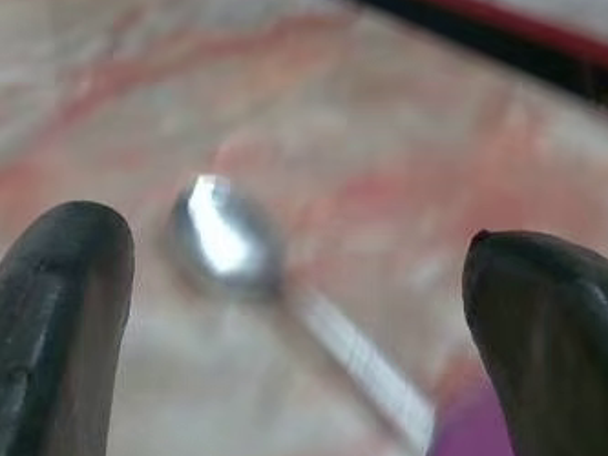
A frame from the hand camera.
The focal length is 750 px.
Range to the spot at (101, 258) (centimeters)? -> 8.3 cm
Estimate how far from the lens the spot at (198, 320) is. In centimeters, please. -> 27.9 cm
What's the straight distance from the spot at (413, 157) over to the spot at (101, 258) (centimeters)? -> 32.6 cm
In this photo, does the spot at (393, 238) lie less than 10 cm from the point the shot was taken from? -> no
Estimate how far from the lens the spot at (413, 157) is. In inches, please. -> 15.6 in
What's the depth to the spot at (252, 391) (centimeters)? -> 25.0 cm
